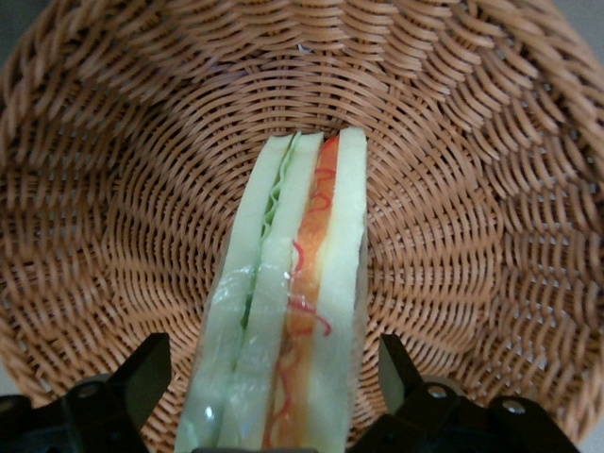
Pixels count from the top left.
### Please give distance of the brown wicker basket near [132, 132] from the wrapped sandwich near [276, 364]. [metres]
It's about 0.144 metres.

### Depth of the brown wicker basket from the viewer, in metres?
Around 0.188 metres.

